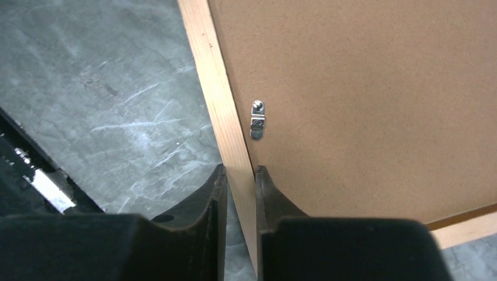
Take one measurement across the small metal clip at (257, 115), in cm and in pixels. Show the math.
Actual size ≈ 2.3 cm
Edges: (256, 139), (259, 100)
Size in the image = √((259 - 256)² + (139 - 100)²) = 39 px
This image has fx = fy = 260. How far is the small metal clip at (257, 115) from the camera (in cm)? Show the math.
Distance from the camera = focal length · actual size / size in the image = 260 · 2.3 / 39 = 15.3 cm
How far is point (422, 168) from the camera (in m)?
0.16
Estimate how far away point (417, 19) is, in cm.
15.2
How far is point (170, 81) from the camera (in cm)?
15.2
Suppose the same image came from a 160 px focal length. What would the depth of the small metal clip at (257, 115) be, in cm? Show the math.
Distance from the camera = focal length · actual size / size in the image = 160 · 2.3 / 39 = 9.4 cm
